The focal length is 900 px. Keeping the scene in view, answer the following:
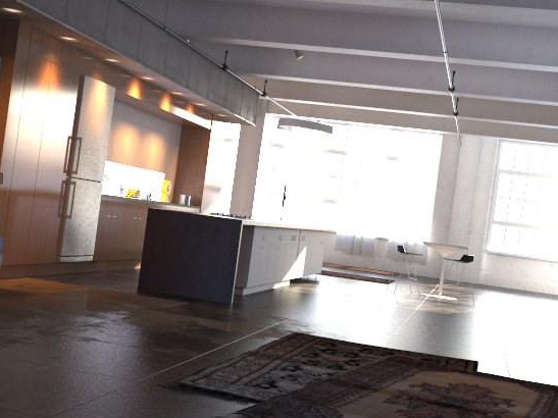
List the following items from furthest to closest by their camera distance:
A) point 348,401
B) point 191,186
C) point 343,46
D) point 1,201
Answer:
point 191,186, point 343,46, point 1,201, point 348,401

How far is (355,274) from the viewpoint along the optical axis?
65.3ft

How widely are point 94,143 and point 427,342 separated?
4.89 metres

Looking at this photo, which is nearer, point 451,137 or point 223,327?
point 223,327

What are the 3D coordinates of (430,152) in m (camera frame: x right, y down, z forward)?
(3.93, -1.47, 23.42)

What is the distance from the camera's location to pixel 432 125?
20729 millimetres

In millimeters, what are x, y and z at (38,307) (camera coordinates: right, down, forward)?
(-2093, 856, 7836)

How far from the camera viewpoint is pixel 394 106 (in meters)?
18.1

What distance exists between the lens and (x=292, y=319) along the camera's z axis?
31.1ft

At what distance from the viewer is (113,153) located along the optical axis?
44.0ft

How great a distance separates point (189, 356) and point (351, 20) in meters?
7.27

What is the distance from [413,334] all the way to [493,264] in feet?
46.6

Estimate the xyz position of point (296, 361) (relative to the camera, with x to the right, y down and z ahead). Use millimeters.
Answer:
(127, 1110, 6578)

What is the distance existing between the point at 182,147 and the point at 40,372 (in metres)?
11.3

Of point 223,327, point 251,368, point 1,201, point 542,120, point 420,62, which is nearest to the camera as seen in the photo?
point 251,368

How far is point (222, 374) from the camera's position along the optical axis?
18.5 feet

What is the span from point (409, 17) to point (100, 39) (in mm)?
4416

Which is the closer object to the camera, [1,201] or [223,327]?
[223,327]

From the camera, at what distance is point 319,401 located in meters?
5.24

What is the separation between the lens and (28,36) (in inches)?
373

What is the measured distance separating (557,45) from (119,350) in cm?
799

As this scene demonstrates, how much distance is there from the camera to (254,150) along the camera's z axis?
847 inches
